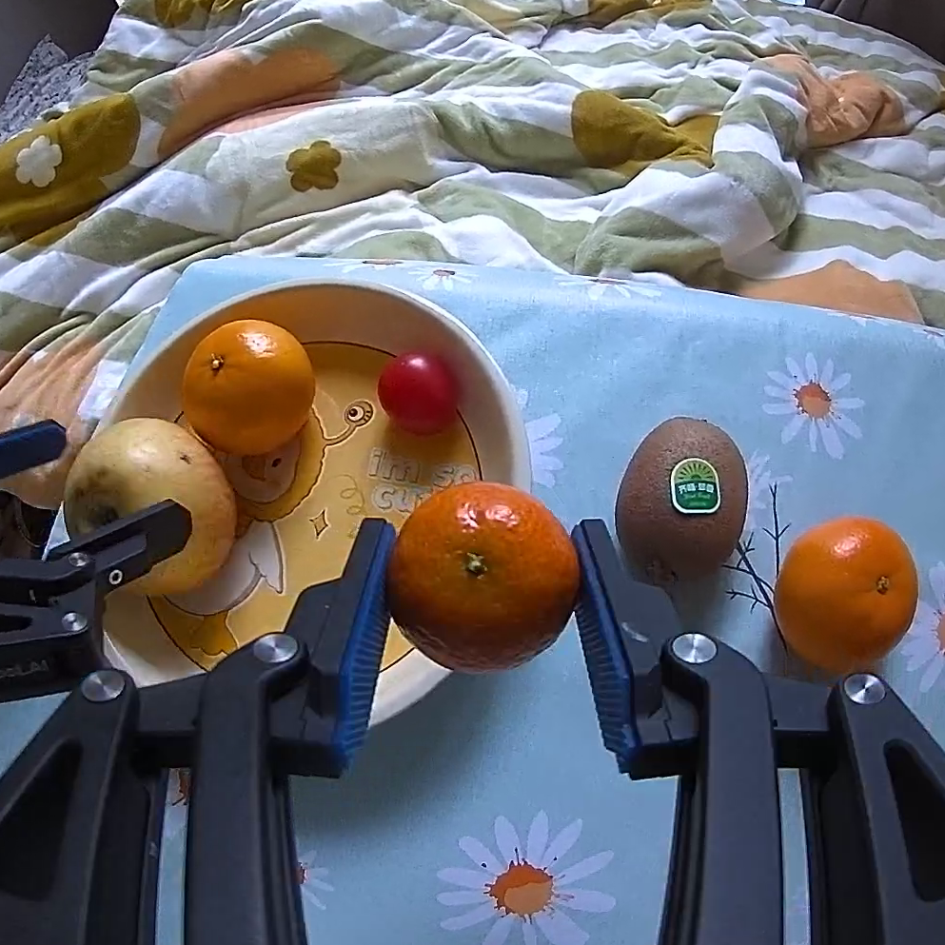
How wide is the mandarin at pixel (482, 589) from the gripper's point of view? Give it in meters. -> 0.036 m.
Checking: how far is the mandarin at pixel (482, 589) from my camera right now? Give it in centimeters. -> 9.6 cm.
